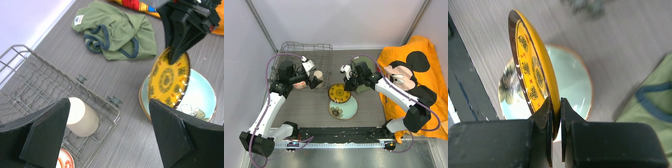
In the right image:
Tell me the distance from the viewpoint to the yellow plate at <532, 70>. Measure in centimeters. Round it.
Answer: 20 cm
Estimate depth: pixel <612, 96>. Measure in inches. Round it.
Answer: 11 in
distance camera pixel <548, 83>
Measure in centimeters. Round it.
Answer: 10 cm
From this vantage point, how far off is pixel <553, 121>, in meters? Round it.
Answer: 0.10 m
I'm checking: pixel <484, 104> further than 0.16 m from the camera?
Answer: Yes
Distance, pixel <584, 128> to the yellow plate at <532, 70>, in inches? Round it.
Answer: 7 in
